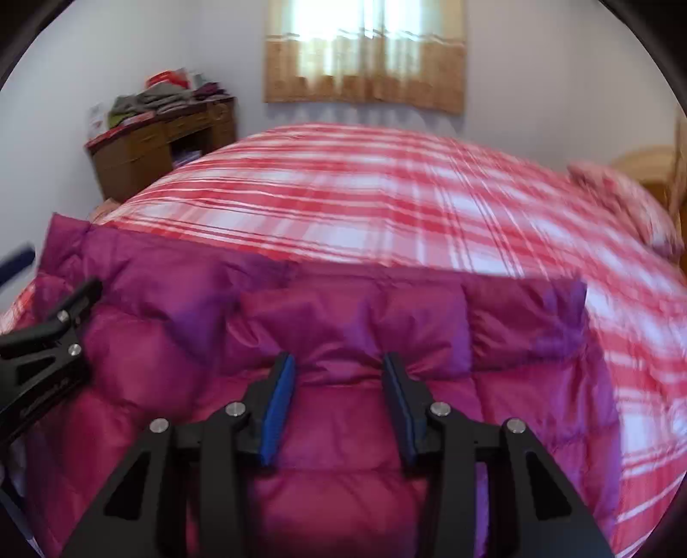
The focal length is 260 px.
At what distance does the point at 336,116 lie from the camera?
5.007ft

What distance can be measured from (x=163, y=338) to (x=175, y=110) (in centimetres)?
174.2

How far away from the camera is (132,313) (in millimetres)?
115

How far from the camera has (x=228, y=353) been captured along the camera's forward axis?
4.36 inches

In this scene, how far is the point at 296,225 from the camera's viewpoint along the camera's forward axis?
0.27m

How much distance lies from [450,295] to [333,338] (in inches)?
2.13

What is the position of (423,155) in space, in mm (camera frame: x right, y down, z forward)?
(217, -335, 545)

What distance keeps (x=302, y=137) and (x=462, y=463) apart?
32.50 inches

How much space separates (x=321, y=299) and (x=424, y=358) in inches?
2.02

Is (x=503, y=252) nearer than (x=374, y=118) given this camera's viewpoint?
Yes

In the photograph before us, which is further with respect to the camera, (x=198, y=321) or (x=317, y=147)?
(x=317, y=147)

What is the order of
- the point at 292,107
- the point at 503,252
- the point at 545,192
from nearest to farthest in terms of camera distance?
the point at 503,252
the point at 545,192
the point at 292,107

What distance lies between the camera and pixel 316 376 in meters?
0.11

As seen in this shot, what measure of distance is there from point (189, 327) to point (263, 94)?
82.16 inches

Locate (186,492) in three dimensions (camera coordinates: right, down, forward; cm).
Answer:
(-4.4, 5.9, 5.1)

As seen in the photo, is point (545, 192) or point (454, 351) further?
point (545, 192)

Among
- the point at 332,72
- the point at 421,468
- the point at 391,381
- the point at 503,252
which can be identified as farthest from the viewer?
the point at 332,72

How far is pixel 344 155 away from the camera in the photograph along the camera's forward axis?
500 mm

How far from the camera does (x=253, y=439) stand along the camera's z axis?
0.06 meters

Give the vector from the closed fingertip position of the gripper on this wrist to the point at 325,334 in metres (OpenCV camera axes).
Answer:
(-0.005, -0.020, -0.022)

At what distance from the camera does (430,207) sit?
0.31m

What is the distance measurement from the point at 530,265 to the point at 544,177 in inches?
26.46

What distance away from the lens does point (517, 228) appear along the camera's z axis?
285mm

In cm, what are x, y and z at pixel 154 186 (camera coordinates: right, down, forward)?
(-37.5, -22.6, 42.2)

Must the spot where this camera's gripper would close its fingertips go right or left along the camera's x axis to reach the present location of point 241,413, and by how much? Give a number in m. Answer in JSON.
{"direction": "left", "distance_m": 0.029}

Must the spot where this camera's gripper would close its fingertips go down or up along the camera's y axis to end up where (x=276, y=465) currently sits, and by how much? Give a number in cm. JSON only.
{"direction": "down", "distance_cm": 2.1}

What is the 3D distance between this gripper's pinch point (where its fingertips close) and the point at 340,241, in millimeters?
147
